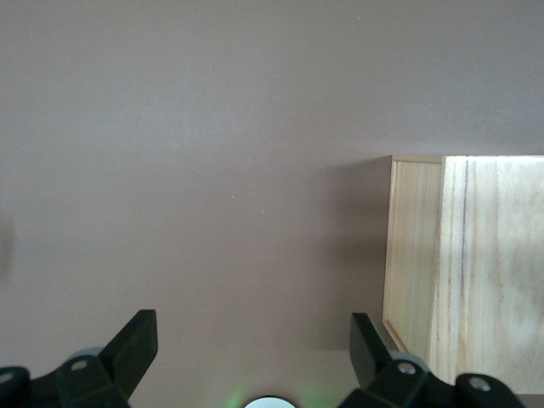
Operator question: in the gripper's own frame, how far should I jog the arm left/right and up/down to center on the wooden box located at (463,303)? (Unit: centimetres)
right 27.4, down 9.8
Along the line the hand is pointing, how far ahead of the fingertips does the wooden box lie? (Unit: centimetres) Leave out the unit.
28.5
